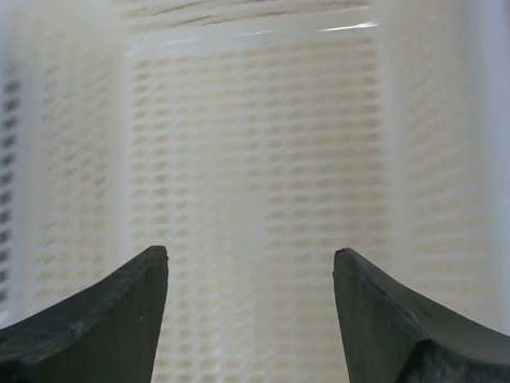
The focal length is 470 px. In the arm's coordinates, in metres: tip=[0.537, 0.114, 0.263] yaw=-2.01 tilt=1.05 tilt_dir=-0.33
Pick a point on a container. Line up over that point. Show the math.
Container: pixel (242, 95)
Where the gripper would land: (298, 268)
Offset right in the picture ≈ -0.036 m
Offset up in the picture ≈ 0.120 m
Picture right, in the arm's axes = (cos(yaw), sin(yaw)) = (cos(-2.01), sin(-2.01)) = (-0.425, -0.905)
Picture up, in the arm's axes = (-sin(yaw), cos(yaw)) = (0.905, -0.425)
Move = offset right * picture right + offset up * picture up = -0.036 * (-0.425, -0.905) + 0.120 * (0.905, -0.425) = (0.124, -0.018) m
New position = tip + move = (0.537, 0.114) + (0.124, -0.018) = (0.661, 0.096) m
Distance to move = sqrt(0.124^2 + (-0.018)^2) = 0.125 m
Lined up before moving (within 0.02 m)? 0.125 >= 0.02, so no
